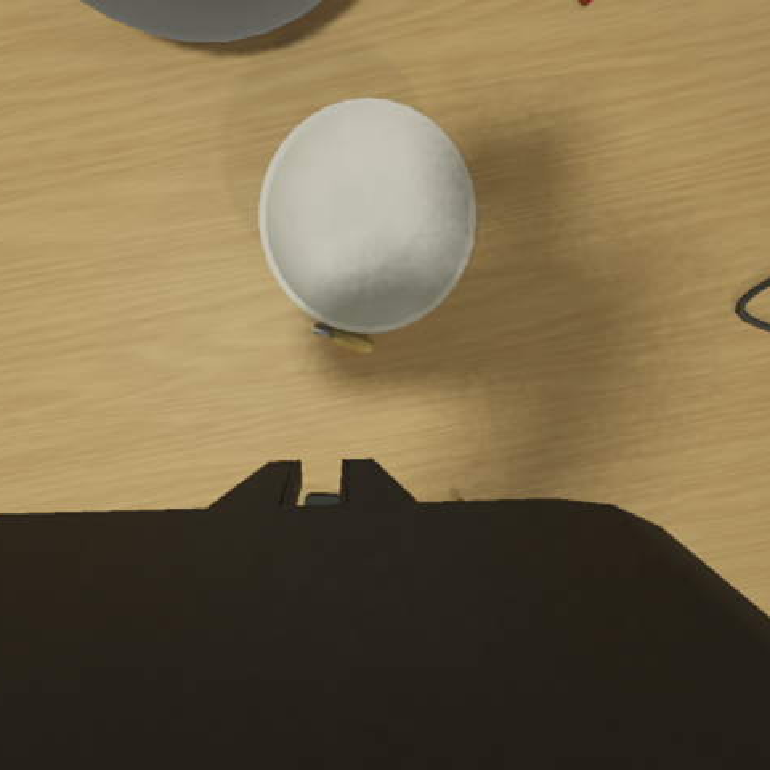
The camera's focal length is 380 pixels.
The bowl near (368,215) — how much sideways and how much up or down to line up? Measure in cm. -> 1.6 centimetres to the right, then 7.8 centimetres up
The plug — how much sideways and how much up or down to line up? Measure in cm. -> 0.5 centimetres to the right, then 1.9 centimetres up
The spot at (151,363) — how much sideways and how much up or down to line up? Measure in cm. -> 10.1 centimetres to the left, then 0.4 centimetres up
